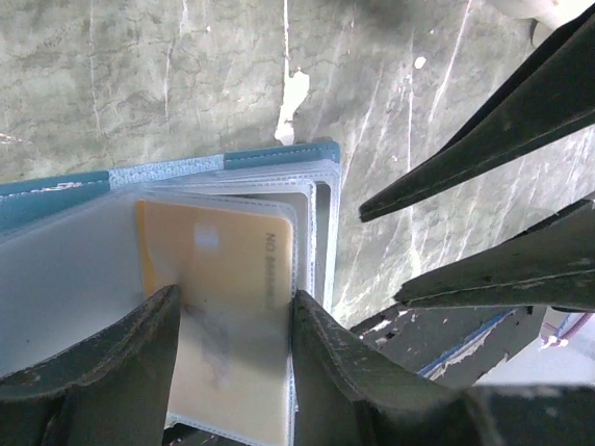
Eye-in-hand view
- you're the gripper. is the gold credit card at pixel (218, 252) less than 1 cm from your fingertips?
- No
